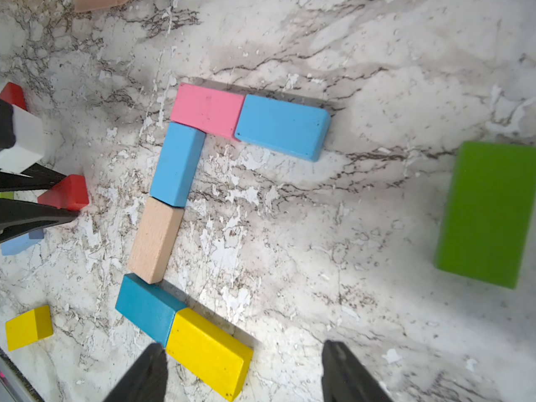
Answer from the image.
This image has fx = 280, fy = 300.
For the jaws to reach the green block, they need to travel 4.5 inches right, 1.0 inches up and 2.1 inches forward.
